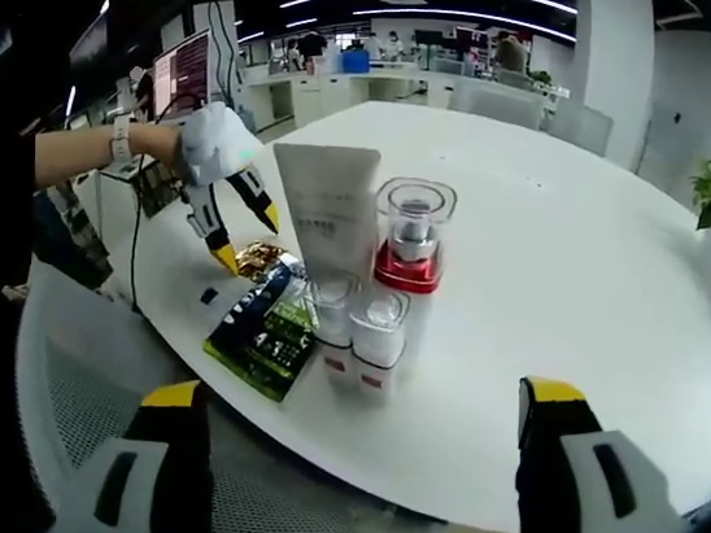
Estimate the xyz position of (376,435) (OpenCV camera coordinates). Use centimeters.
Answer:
(1.6, 13.5, 18.8)

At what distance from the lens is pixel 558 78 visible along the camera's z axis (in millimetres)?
2738

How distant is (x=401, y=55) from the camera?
377.3cm

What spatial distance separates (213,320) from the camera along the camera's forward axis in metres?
0.278

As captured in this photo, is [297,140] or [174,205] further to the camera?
[297,140]

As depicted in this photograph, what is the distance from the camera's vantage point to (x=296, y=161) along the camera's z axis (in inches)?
5.22

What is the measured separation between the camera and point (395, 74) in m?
2.112

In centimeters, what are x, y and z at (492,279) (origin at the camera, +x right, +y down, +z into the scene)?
(16.3, 1.6, 29.6)

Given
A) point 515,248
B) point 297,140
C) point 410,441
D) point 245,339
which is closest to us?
point 410,441

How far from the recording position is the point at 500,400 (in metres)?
0.195

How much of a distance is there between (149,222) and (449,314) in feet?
1.925

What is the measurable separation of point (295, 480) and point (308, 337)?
13.7cm

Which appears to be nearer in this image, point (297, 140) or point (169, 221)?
point (169, 221)

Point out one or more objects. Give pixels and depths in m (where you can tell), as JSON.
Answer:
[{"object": "red-based jar", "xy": [414, 231], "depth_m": 0.130}, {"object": "packet", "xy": [265, 330], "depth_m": 0.265}, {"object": "mesh chair", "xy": [82, 446]}, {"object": "white tube", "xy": [327, 206], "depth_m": 0.142}]

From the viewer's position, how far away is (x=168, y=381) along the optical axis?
226 millimetres

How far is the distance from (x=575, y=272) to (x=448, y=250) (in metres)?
0.194

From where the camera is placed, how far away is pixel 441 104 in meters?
1.909

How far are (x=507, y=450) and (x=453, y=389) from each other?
0.078 m
